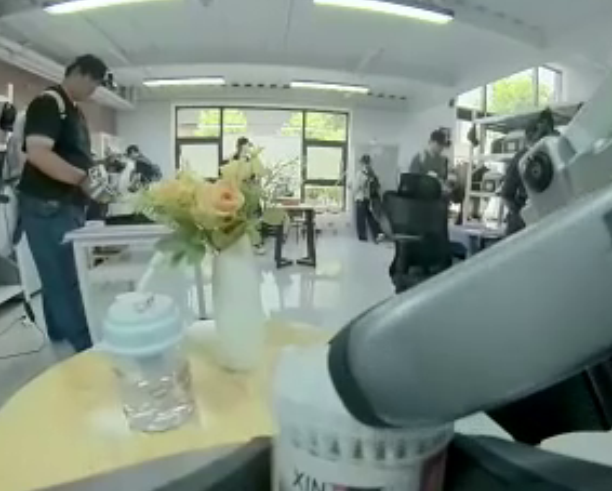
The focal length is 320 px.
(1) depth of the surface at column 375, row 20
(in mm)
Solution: 3199
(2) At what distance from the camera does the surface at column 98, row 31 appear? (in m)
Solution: 3.233
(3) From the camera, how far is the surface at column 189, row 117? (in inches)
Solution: 202.9
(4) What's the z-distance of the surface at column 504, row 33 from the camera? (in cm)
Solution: 268.8
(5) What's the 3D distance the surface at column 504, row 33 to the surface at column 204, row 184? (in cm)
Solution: 376.8
